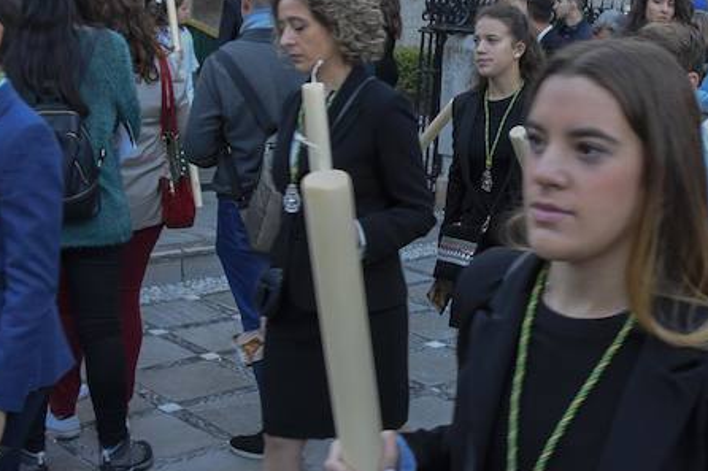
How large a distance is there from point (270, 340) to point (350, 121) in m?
0.68

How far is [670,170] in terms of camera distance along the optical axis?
1608 mm

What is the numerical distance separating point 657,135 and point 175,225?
3.90m

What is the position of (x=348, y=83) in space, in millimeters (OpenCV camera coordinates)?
(-14, -451, 3451)

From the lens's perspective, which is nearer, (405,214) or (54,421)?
(405,214)

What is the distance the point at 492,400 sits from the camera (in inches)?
66.7

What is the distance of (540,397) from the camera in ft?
5.53

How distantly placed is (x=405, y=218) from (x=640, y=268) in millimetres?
1793

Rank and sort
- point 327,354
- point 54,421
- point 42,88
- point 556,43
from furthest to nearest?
point 556,43 > point 54,421 > point 42,88 > point 327,354

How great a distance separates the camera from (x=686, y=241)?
165 cm

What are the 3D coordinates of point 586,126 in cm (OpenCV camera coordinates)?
(33, -15, 160)

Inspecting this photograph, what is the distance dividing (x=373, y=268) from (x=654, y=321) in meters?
1.86

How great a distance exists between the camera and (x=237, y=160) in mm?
4735

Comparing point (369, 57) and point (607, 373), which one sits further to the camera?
point (369, 57)

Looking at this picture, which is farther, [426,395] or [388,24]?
[388,24]

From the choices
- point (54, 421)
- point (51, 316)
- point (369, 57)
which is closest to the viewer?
point (51, 316)

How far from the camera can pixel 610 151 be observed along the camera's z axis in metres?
1.60

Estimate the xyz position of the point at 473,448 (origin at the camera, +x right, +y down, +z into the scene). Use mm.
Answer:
(175, 311, 1683)

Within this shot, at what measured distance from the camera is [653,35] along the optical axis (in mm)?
4159

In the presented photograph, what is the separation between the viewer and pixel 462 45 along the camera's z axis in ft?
34.4

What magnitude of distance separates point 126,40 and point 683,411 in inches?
139

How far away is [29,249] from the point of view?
281cm

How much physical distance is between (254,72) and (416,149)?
4.85ft
